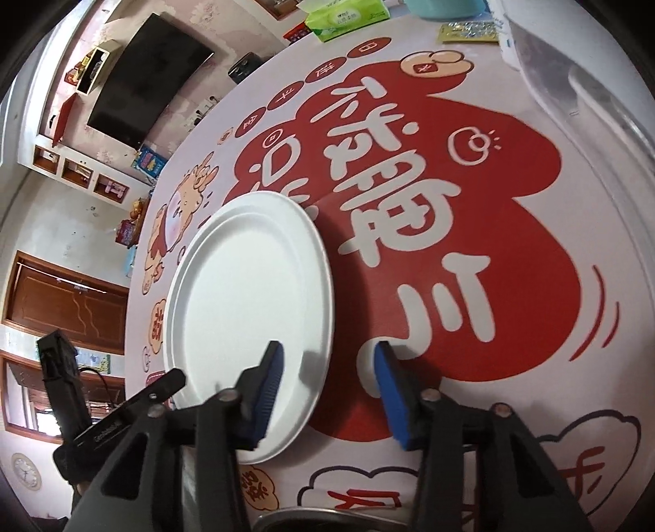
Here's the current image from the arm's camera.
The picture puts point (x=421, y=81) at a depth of six inches.
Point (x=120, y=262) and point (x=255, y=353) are one hundred forty-nine inches apart.
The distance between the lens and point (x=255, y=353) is seven inches.
